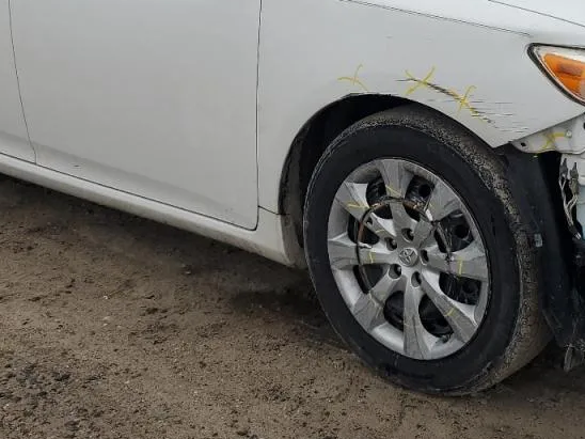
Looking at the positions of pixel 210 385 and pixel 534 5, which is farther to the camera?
pixel 210 385

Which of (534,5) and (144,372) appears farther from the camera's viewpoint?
(144,372)

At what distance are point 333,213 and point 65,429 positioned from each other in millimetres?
891

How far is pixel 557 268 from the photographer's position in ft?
8.18

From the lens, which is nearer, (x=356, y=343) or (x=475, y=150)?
(x=475, y=150)

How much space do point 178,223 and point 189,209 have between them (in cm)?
10

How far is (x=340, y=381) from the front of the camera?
3.04 meters

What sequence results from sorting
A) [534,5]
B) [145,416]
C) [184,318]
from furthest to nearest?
[184,318] > [145,416] > [534,5]

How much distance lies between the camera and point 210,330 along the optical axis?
11.2 ft

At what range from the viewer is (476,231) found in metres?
2.59

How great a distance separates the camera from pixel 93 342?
341cm

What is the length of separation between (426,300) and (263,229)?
22.9 inches

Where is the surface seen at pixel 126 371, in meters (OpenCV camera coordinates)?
(-0.47, 0.43, 3.20)

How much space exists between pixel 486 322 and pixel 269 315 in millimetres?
1010

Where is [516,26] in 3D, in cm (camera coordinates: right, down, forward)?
(52, -44, 240)

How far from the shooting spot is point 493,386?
9.23 ft

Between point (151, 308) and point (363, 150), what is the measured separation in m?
1.16

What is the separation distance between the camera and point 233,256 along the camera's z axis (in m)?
3.98

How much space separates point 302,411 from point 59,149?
1.43 meters

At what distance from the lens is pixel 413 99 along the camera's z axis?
261 centimetres

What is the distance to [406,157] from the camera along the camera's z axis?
267 cm

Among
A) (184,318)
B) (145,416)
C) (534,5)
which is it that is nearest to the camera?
(534,5)

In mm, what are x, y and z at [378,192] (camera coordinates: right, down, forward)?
(228, -71, 2823)
